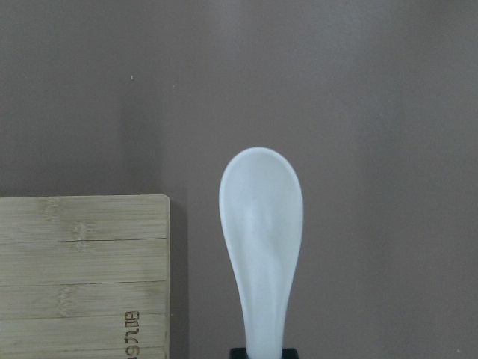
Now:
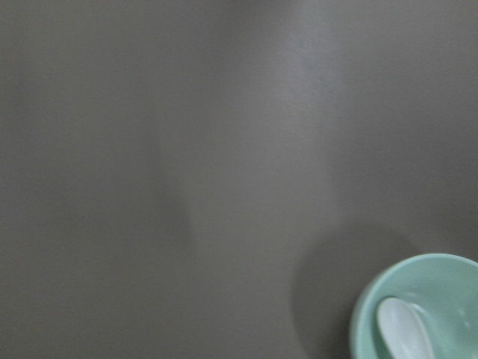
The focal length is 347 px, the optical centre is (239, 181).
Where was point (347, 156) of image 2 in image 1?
out of view
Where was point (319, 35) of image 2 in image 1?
out of view
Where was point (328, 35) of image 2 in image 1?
out of view
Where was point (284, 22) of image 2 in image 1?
out of view
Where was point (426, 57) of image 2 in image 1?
out of view
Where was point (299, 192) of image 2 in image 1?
out of view
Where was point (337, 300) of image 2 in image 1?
out of view
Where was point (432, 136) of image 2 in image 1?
out of view
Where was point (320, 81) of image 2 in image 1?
out of view
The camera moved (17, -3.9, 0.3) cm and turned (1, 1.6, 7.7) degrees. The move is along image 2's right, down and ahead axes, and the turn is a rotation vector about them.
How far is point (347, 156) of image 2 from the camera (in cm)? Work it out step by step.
Match in image 1: out of view, so can't triangulate
Depth by eye ≈ 32.1 cm
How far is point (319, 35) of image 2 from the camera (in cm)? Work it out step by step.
Match in image 1: out of view, so can't triangulate
Depth by eye ≈ 34.6 cm
